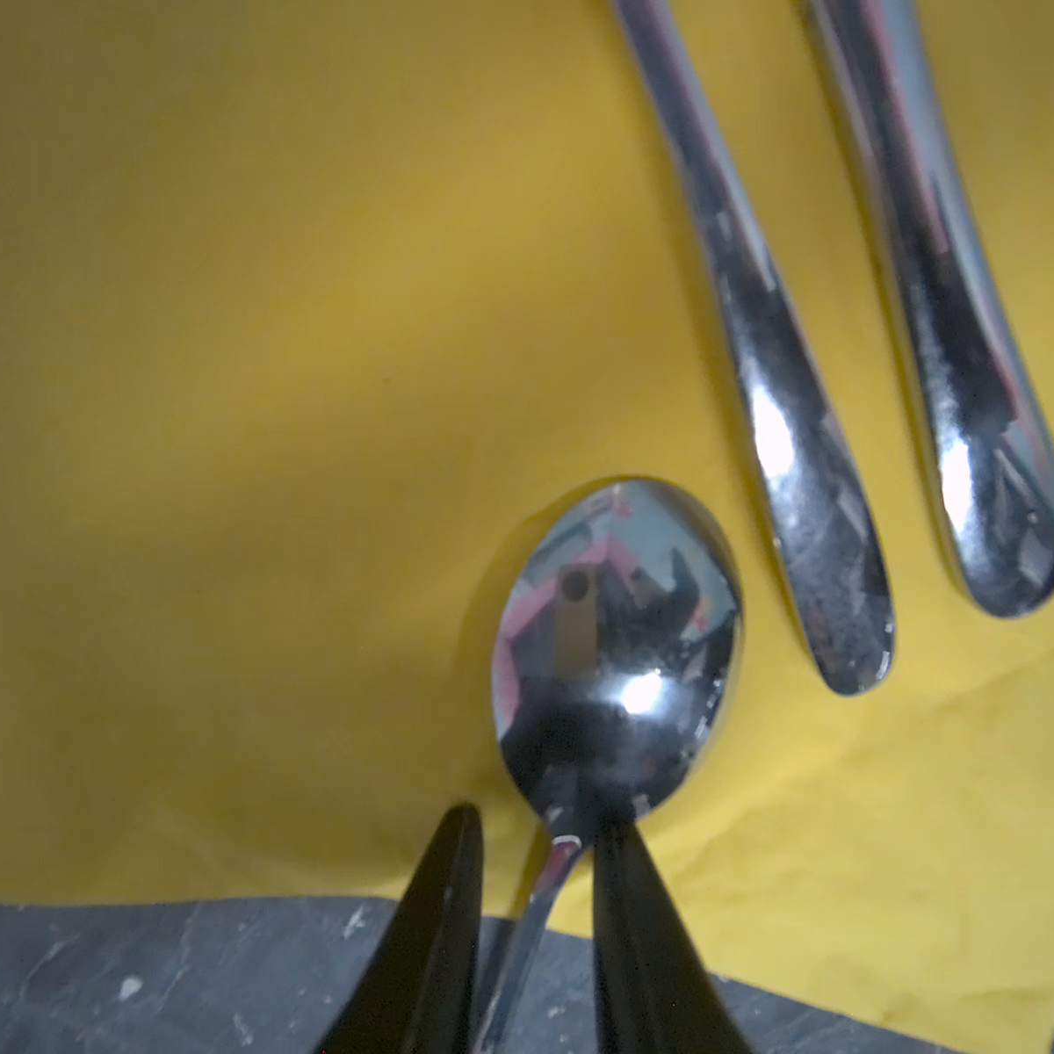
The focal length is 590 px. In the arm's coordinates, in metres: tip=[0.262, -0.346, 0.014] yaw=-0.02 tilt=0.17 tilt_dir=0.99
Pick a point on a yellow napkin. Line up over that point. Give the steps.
Yellow napkin: pixel (250, 291)
Spot straight below the gripper: (528, 849)
Offset right in the image ≈ -0.032 m
Offset up in the image ≈ 0.078 m
Image right, in the arm's axes = (cos(yaw), sin(yaw)) = (cos(-0.02), sin(-0.02)) = (1.000, -0.020)
Image up, in the arm's axes = (-sin(yaw), cos(yaw)) = (0.020, 1.000)
Move = offset right × image right + offset up × image up = -0.032 × (1.000, -0.020) + 0.078 × (0.020, 1.000) = (-0.030, 0.079) m
Target = tip + move = (0.262, -0.346) + (-0.030, 0.079) = (0.232, -0.267) m
Distance to move = √((-0.030)² + 0.079²) = 0.085 m
Lined up already (within 0.02 m)? 0.085 ≥ 0.02, so no
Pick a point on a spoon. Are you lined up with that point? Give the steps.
Spoon: pixel (619, 624)
Spot straight below the gripper: (528, 849)
Offset right in the image ≈ 0.012 m
Offset up in the image ≈ 0.039 m
Image right, in the arm's axes = (cos(yaw), sin(yaw)) = (cos(-0.02), sin(-0.02)) = (1.000, -0.020)
Image up, in the arm's axes = (-sin(yaw), cos(yaw)) = (0.020, 1.000)
Move = offset right × image right + offset up × image up = 0.012 × (1.000, -0.020) + 0.039 × (0.020, 1.000) = (0.013, 0.039) m
Target = tip + move = (0.262, -0.346) + (0.013, 0.039) = (0.275, -0.307) m
Distance to move = √(0.013² + 0.039²) = 0.041 m
Lined up (within 0.02 m)? 0.041 ≥ 0.02, so no
